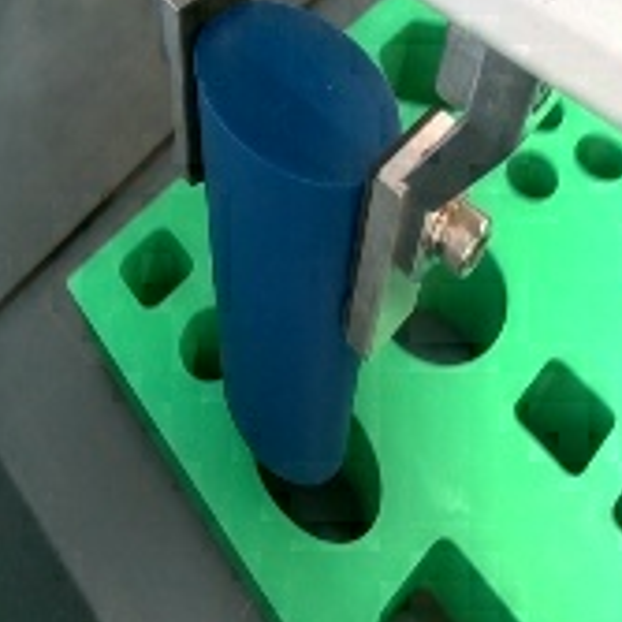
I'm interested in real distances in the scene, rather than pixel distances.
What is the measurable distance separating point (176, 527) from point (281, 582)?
74 mm

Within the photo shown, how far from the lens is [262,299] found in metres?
0.14

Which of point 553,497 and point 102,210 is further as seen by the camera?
point 102,210

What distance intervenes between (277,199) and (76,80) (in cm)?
23.6

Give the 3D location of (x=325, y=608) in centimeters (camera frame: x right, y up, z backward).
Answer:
(0.5, -7.3, -18.7)

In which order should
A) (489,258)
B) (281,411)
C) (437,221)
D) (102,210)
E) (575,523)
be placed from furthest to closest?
(102,210) → (489,258) → (575,523) → (281,411) → (437,221)

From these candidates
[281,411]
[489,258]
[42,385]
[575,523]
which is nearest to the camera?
[281,411]

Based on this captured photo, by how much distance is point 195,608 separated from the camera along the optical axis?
232 millimetres

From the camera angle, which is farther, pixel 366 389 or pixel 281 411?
pixel 366 389

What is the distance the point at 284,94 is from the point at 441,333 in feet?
0.56

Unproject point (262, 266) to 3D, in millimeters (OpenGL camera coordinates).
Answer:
(-11, 8, -137)

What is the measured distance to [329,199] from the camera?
0.12 m

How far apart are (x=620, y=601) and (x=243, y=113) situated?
0.16 m

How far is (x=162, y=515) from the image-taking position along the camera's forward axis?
9.80 inches

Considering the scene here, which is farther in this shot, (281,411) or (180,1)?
(281,411)

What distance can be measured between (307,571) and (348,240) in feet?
0.33

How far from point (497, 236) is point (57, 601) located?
0.21 meters

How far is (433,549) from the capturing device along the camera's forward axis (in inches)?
7.87

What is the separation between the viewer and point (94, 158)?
12.48 inches

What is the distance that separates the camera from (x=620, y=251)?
0.810 feet

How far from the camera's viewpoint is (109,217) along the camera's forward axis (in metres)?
0.32

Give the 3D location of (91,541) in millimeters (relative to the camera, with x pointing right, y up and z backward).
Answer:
(-96, -76, -244)

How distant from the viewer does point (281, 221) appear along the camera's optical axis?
0.13 meters
